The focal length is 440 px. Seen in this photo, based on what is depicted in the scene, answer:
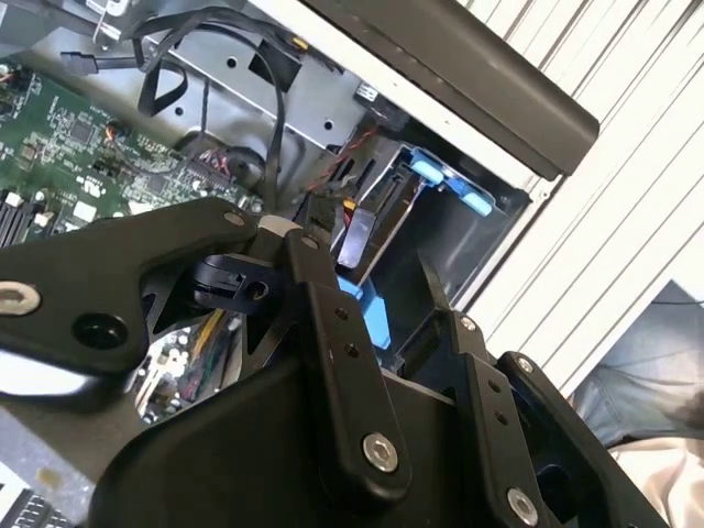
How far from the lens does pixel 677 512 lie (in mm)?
599

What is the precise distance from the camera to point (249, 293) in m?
0.106

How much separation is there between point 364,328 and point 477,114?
0.449 feet

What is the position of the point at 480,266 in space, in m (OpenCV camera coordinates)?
(0.067, 0.002, 0.225)

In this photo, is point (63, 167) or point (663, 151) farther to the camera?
point (663, 151)

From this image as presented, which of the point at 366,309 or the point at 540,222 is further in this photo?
the point at 540,222

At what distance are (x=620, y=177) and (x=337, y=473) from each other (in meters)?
0.429

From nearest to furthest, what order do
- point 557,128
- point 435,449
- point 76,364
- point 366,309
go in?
point 76,364
point 435,449
point 557,128
point 366,309

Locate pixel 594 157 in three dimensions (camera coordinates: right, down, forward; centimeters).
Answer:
(21.6, -9.4, 38.3)

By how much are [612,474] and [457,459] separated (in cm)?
3.6

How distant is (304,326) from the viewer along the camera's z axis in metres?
0.088

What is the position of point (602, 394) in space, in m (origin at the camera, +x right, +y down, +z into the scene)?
(0.416, 0.218, 0.715)

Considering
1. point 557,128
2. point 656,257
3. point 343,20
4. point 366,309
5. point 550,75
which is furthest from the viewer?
point 656,257

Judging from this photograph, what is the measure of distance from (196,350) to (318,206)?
18.3 cm

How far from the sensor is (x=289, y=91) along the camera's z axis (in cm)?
24.1

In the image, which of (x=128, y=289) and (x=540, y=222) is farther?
(x=540, y=222)

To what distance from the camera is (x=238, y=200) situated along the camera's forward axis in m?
0.334

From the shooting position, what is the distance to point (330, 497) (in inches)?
2.41

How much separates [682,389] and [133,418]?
2.971 feet

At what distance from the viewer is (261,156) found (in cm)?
32.8

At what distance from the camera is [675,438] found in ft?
2.232

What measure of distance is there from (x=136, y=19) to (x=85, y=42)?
0.459 ft

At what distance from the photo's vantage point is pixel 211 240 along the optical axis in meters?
0.098
